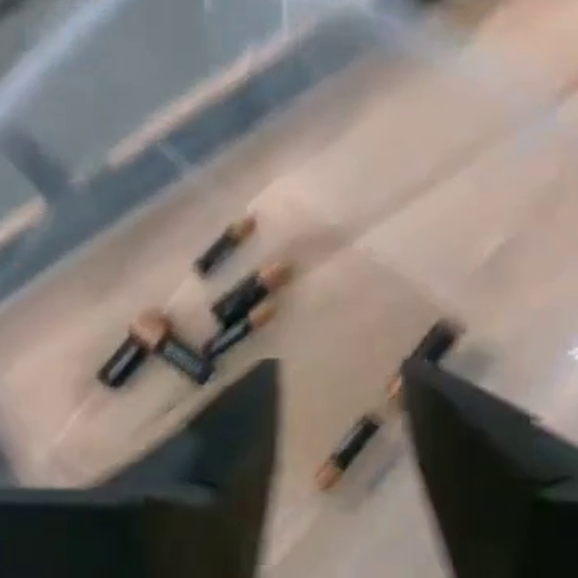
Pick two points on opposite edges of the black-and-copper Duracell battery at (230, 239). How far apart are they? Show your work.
Real size ≈ 4.5 cm
Edge pixels: (197, 272), (253, 217)
Size in the image = √((253 − 197)² + (272 − 217)²) = 78 px
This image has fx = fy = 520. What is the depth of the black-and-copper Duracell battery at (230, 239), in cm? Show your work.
Depth = focal length × real size / size in the image = 520 × 4.5 / 78 = 30.0 cm
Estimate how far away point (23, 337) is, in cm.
30.7
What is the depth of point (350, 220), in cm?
29.1
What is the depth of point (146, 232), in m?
0.308
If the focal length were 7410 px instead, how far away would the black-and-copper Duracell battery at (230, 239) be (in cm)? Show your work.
Depth = focal length × real size / size in the image = 7410 × 4.5 / 78 = 427.5 cm
